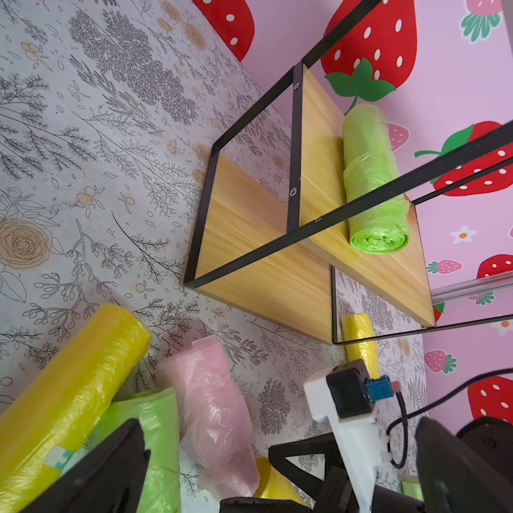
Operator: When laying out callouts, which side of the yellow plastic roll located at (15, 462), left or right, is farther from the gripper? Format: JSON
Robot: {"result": "left"}
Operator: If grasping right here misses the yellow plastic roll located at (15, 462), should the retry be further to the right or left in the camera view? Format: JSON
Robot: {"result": "left"}
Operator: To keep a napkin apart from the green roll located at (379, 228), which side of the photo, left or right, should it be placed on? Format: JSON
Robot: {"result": "left"}
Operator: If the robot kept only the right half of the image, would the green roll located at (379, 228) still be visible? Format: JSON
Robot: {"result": "yes"}
